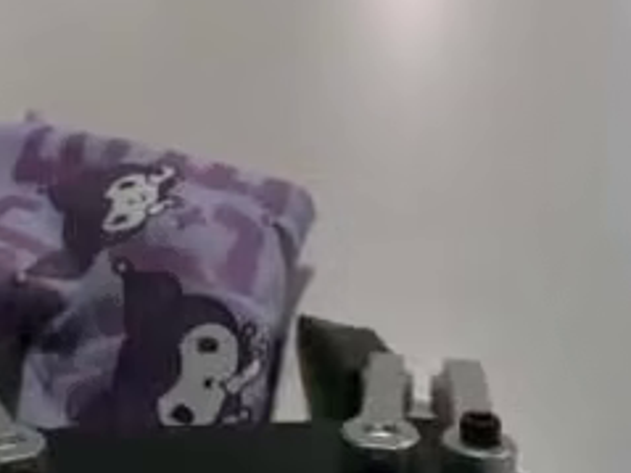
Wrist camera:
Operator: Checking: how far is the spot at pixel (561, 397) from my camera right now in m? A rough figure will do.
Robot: 0.22
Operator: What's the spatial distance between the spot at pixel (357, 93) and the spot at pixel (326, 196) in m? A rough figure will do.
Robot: 0.07
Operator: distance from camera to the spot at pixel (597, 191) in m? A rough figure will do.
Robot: 0.29
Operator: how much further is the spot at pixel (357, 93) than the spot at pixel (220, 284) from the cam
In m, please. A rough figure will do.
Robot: 0.14
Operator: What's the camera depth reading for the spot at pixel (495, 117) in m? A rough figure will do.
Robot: 0.33
